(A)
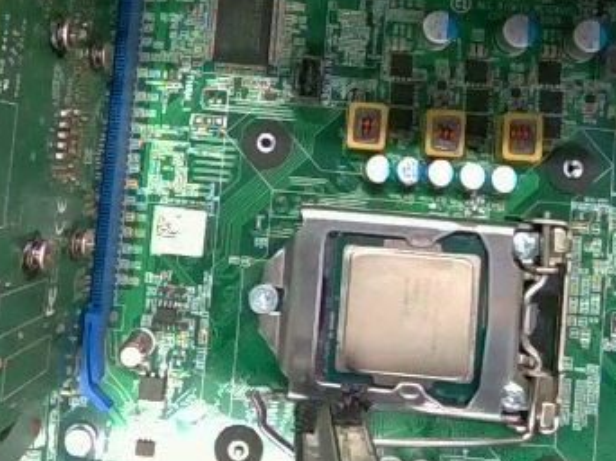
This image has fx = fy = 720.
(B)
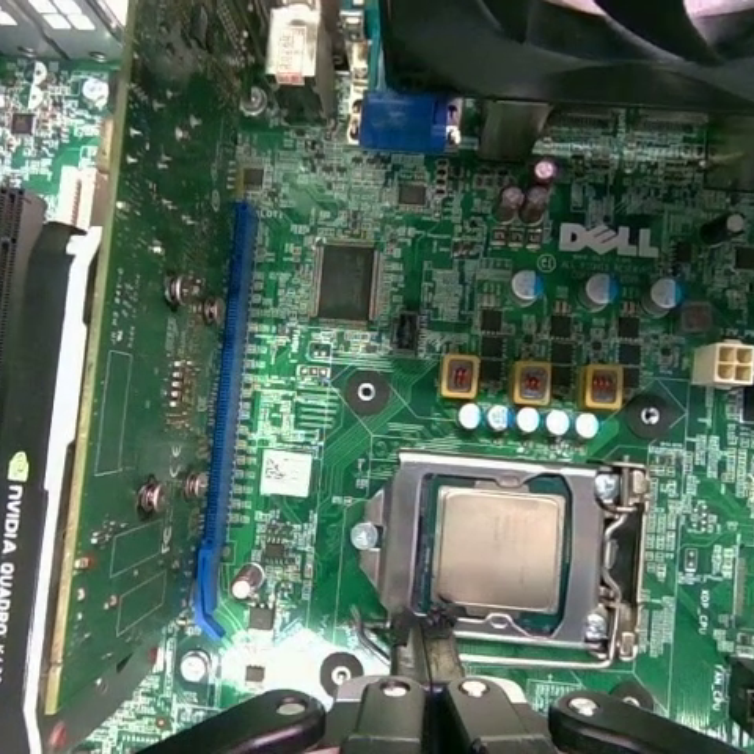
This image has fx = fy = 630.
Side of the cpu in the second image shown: right.
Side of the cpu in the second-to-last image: right.
